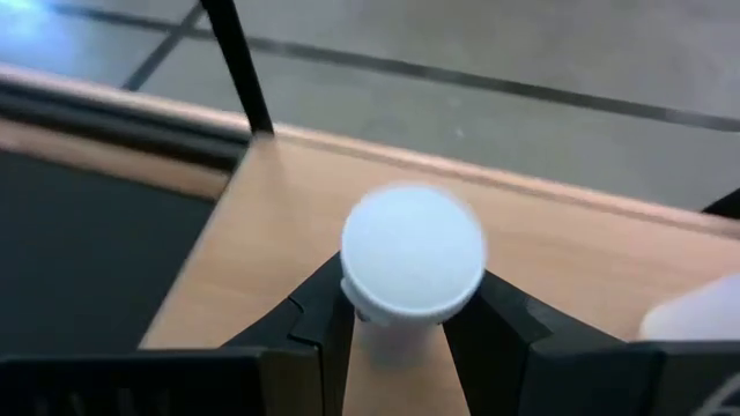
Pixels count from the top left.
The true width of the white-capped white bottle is 1.1 in.
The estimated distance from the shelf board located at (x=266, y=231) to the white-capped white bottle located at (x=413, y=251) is 3.2 in.
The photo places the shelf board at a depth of 5.5 in.
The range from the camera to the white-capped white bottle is 2.9 in.
